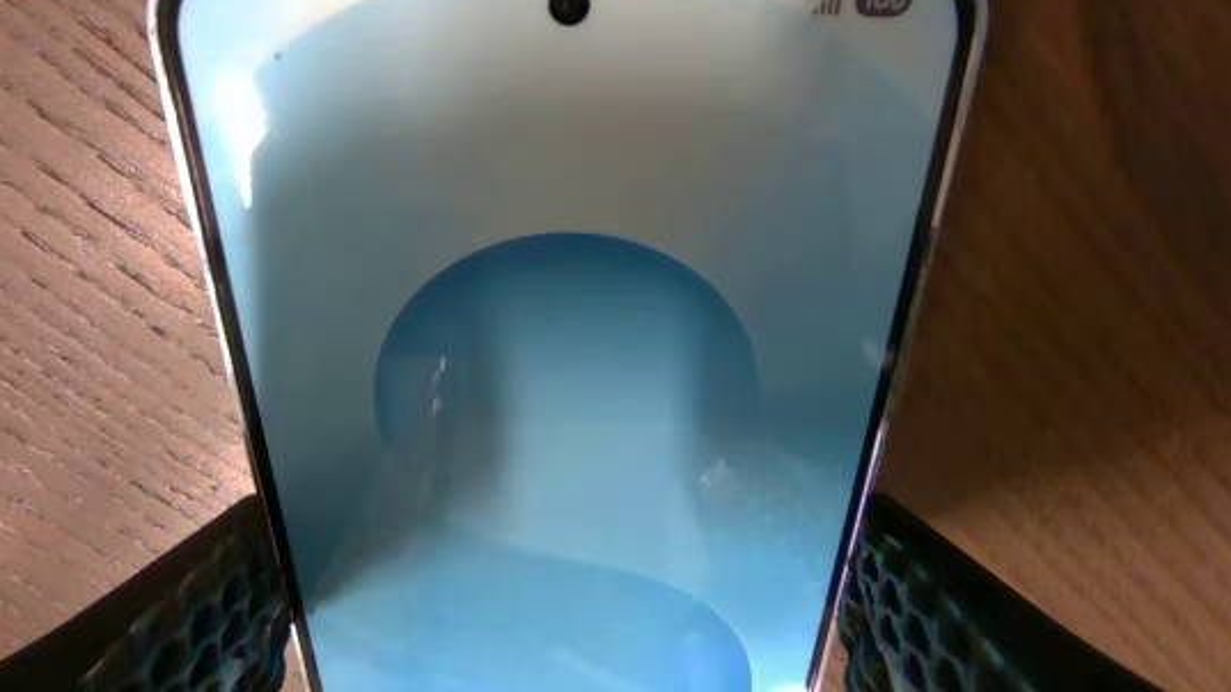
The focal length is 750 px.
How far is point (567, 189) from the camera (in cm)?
6.9
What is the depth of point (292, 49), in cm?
6.4
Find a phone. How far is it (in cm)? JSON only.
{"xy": [562, 150], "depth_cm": 6.8}
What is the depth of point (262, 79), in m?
0.065
